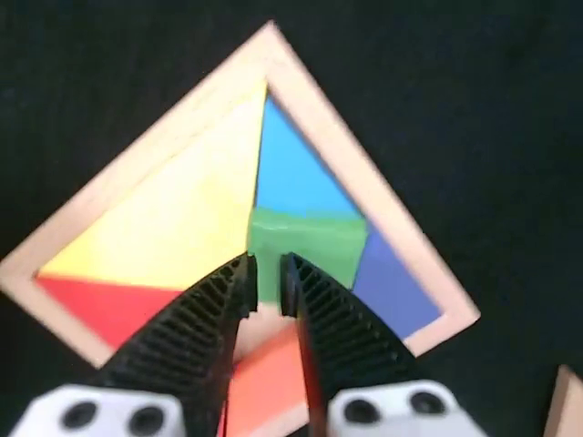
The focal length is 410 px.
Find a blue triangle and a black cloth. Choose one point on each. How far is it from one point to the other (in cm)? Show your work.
Blue triangle: at (296, 186), depth ≈ 14.2 cm
Black cloth: at (458, 93), depth ≈ 13.4 cm
Difference across the image ≈ 6.0 cm
Depth difference = 14.2 - 13.4 = 0.8 cm
Distance = √(difference across the image² + depth difference²) = √(6.0² + 0.8²) = 6.1 cm
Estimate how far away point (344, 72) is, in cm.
12.9
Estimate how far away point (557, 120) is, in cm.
14.0
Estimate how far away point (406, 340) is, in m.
0.168
